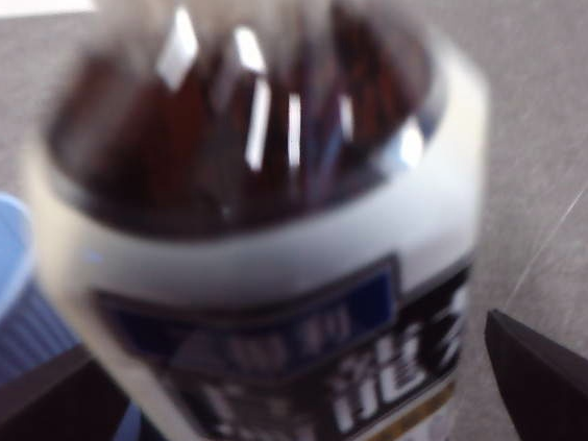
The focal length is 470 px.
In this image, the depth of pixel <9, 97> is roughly 0.456 m.
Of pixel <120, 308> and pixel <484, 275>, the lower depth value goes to pixel <120, 308>.
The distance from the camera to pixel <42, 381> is 0.090 m.
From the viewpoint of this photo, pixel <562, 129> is 0.305 m away.
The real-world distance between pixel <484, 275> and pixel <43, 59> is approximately 0.495 m.
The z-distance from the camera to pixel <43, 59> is 0.510 m.
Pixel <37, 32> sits 0.570 m from the camera.
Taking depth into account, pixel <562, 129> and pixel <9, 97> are 0.474 m apart.
